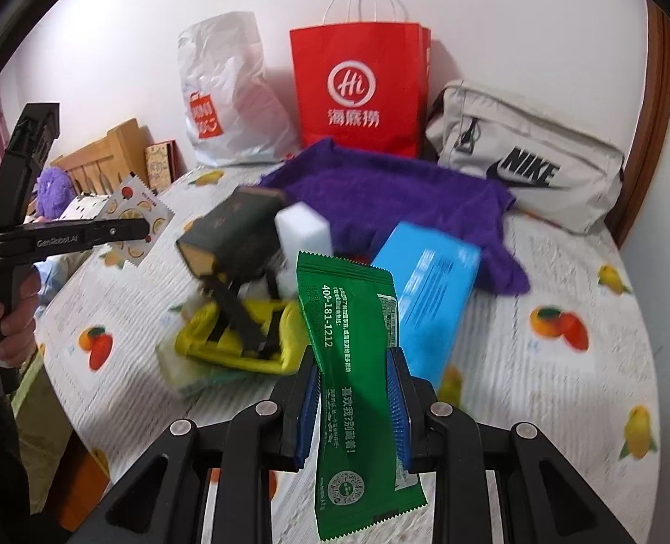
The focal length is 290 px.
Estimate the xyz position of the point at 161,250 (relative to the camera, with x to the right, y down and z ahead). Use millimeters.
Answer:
(-264, -35, 374)

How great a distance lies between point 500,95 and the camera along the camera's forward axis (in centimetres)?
32.4

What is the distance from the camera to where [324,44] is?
0.37m

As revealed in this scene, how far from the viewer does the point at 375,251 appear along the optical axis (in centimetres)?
31.6

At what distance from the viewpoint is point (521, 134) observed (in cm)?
32.6

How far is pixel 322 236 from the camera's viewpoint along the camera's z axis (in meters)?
0.24

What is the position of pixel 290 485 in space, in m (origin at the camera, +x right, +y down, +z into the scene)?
(-0.035, 0.153, 0.162)

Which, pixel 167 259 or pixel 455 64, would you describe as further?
pixel 455 64

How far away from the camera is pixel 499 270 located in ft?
0.86

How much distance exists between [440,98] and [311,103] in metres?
0.23

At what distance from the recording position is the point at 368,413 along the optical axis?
98 millimetres

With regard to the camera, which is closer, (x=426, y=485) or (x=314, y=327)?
(x=314, y=327)

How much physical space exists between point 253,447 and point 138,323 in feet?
1.00

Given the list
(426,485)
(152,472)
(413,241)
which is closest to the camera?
(152,472)

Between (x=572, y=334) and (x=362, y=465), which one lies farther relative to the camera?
(x=572, y=334)

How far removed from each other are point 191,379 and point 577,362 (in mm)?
364

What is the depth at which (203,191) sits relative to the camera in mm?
491

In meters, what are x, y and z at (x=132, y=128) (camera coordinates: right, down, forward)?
(-0.722, -0.510, 0.722)

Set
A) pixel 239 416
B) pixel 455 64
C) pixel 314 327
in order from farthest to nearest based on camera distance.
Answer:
1. pixel 455 64
2. pixel 314 327
3. pixel 239 416

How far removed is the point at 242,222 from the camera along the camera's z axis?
286 mm

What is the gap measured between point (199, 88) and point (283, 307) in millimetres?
460

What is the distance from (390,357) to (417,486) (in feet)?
0.20
